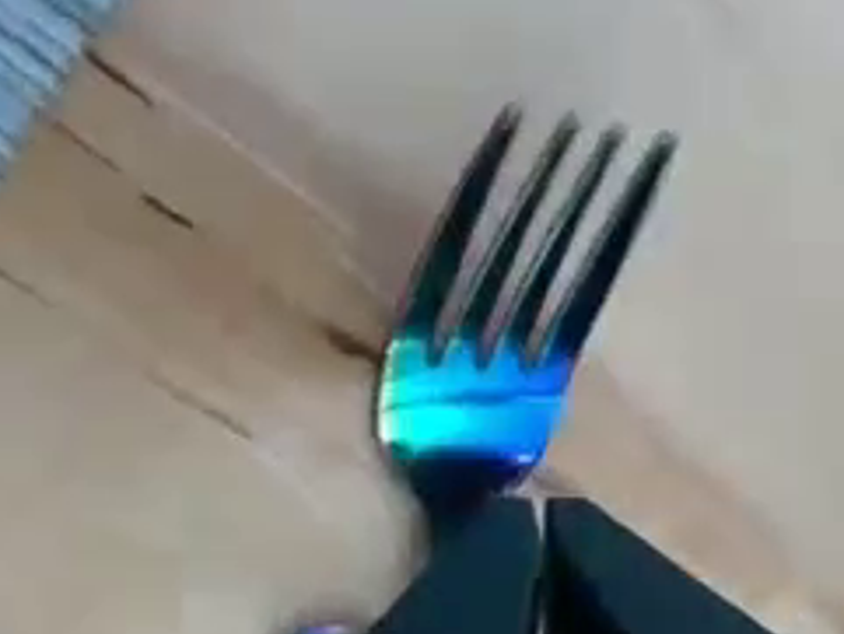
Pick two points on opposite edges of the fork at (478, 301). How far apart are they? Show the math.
Physical size ~ 2.3 cm
Edge pixels: (416, 275), (583, 347)
Apparent size = sqrt((583 - 416)**2 + (347 - 275)**2) = 182 px
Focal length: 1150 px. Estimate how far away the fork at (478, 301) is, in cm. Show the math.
Distance = focal length * physical size / apparent size = 1150 * 2.3 / 182 = 14.5 cm
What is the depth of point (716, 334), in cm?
15.6
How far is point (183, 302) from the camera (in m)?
0.135
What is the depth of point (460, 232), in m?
0.139
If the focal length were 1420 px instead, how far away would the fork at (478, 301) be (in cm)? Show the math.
Distance = focal length * physical size / apparent size = 1420 * 2.3 / 182 = 17.9 cm
